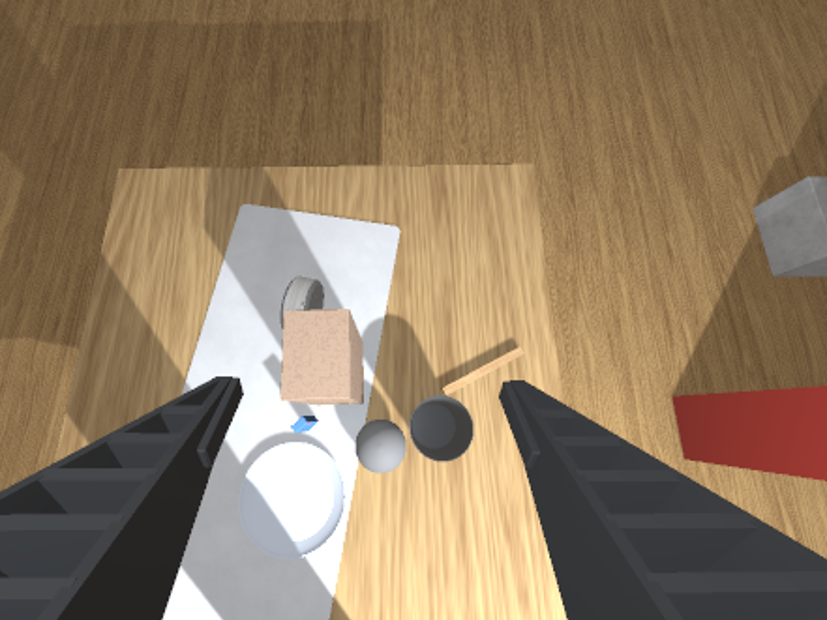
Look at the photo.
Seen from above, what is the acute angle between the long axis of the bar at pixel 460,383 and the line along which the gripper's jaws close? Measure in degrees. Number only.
28
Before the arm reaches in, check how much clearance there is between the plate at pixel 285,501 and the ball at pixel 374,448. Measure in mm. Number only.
35
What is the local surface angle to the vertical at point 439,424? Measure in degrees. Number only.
90
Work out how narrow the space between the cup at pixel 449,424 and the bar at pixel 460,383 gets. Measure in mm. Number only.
13
